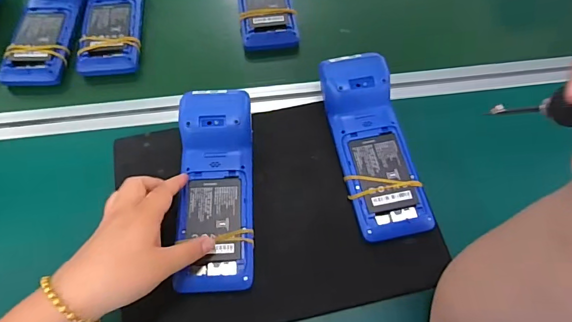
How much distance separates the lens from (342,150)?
457mm

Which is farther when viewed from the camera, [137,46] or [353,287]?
[137,46]

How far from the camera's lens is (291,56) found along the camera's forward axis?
0.582m

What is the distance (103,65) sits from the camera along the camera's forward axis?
526mm

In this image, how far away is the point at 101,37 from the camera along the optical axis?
0.539 metres

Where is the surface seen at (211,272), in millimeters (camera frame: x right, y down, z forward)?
(-75, 113, 393)

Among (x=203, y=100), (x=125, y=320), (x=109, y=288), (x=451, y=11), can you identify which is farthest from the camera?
(x=451, y=11)

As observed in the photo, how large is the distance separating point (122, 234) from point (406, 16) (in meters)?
0.625

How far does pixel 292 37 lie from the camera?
1.819 ft

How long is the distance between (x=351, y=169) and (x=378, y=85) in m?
0.105

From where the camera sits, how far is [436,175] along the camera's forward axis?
1.705 feet

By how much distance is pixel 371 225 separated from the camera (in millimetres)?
418

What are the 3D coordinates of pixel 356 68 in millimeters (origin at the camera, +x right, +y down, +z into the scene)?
(84, -110, 461)

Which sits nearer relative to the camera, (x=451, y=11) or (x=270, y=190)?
(x=270, y=190)

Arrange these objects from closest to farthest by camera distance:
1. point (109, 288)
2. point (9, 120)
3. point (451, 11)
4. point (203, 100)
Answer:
1. point (109, 288)
2. point (203, 100)
3. point (9, 120)
4. point (451, 11)

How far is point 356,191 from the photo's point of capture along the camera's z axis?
43.4 centimetres

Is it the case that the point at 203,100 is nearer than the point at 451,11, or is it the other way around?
the point at 203,100

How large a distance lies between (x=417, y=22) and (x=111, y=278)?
644 mm

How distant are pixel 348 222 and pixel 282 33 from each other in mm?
290

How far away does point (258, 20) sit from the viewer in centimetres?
56.2

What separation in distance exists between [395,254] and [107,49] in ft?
1.500

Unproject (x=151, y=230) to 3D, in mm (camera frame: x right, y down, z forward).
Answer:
(-121, 63, 349)

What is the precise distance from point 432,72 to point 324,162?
0.206 m
